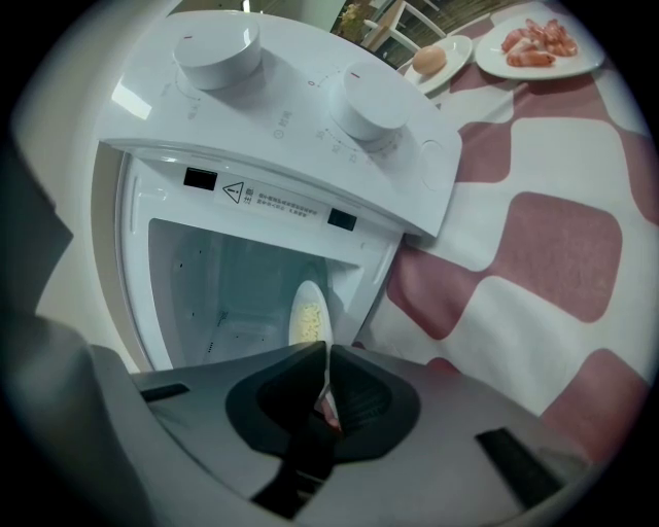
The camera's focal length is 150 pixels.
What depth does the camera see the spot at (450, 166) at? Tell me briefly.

It's 8.8 centimeters away.

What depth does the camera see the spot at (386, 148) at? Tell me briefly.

It's 7.2 centimeters away.

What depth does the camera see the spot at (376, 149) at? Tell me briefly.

It's 7.1 centimeters away.

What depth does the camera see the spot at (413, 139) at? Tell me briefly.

It's 7.3 centimeters away.

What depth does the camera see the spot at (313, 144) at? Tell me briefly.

It's 6.2 centimeters away.

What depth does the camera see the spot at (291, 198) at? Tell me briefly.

It's 9.8 centimeters away.

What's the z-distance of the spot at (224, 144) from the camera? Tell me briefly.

5.1 centimeters, roughly.

